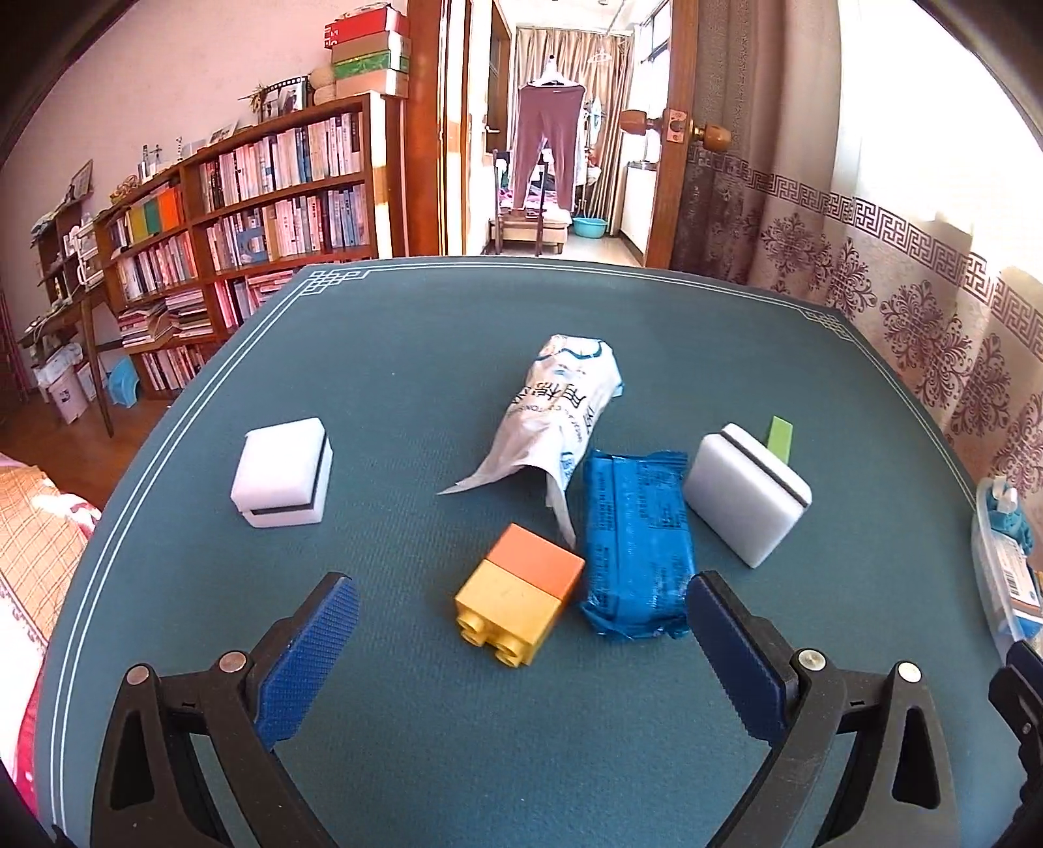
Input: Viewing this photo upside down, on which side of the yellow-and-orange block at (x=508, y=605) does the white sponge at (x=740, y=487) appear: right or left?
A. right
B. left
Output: B
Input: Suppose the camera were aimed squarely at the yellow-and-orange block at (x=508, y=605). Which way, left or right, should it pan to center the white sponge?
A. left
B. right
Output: B
